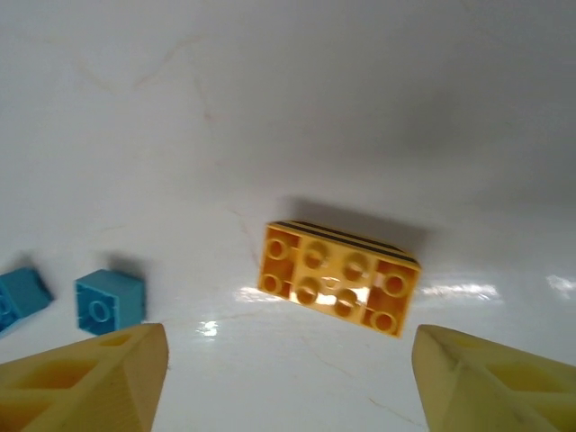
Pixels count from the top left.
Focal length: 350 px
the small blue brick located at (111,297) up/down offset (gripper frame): 56 millimeters down
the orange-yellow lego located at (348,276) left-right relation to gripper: right
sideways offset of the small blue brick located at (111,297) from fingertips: 100 millimeters to the left
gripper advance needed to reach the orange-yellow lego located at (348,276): 44 millimeters
